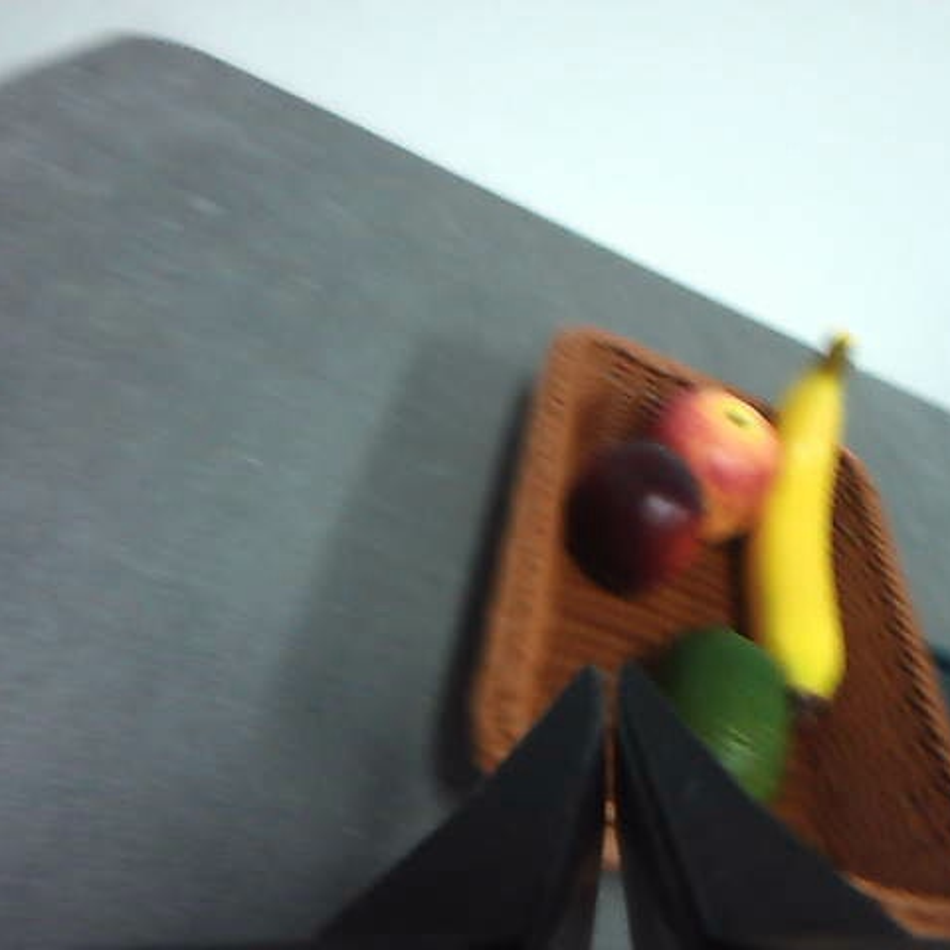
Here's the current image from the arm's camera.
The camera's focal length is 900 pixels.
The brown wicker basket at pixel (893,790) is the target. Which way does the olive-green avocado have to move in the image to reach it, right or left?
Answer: right
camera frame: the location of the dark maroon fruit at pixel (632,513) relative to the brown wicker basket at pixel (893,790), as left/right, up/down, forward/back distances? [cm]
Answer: 10.1 cm left, 10.7 cm up, 2.3 cm forward
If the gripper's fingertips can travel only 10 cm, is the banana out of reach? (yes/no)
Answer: yes
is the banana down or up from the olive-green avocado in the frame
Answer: up
